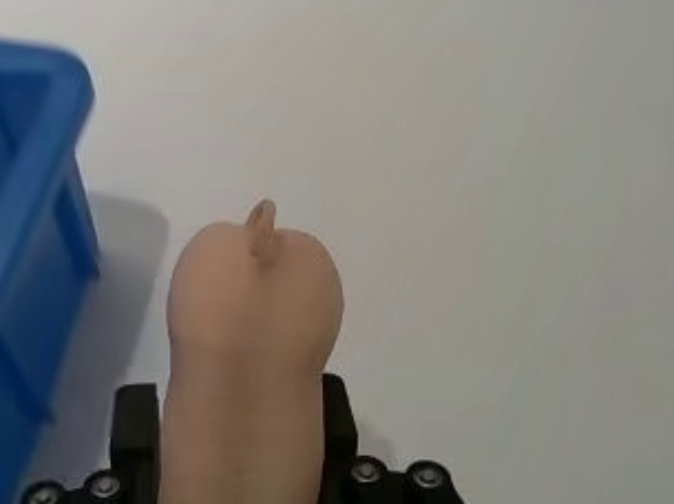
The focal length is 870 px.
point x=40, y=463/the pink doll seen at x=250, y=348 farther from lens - point x=40, y=463
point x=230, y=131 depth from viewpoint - 11.7 in
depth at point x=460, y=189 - 11.2 in
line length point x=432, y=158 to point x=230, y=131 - 2.7 in
